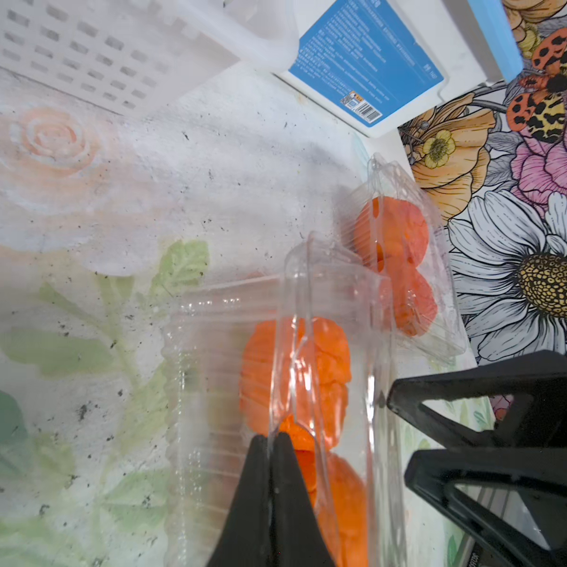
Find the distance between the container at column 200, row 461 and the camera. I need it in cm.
16.8

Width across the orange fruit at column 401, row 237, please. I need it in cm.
7.6

